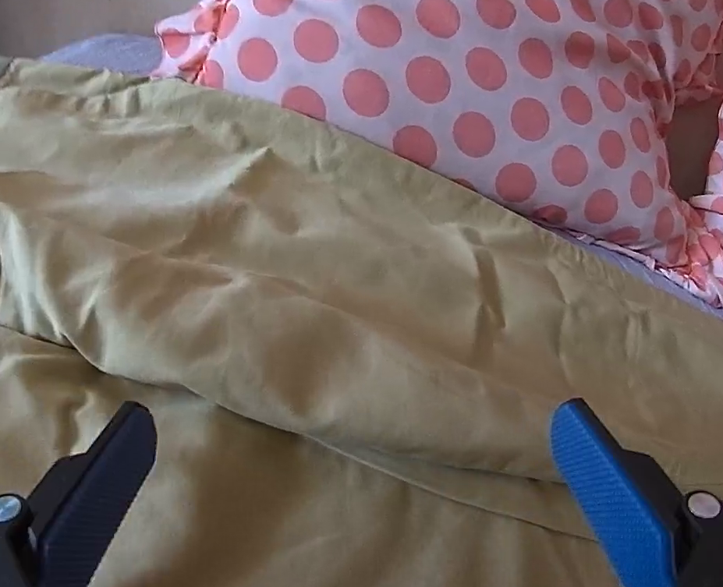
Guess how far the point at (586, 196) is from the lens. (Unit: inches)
From the lens, the point at (586, 196) is about 11.3 inches away.
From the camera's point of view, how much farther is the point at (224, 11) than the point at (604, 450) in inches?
Behind the point at (604, 450), at a greater camera distance, sits the point at (224, 11), by 7.2 inches.
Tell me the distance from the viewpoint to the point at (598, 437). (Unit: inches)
Judging by eye, the point at (598, 437) is 3.5 inches from the camera.
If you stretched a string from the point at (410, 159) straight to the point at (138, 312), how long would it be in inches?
From the point at (410, 159) to the point at (138, 312) it is 7.4 inches.
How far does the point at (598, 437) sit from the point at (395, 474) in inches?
The 3D distance between the point at (395, 474) and the point at (598, 437) comes to 2.9 inches.
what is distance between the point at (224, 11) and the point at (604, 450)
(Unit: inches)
The point at (604, 450) lies at a distance from the point at (224, 11) of about 12.4 inches.
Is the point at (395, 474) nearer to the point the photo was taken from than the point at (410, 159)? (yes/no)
yes
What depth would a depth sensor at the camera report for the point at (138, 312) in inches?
The z-distance from the camera to the point at (138, 312) is 5.3 inches.
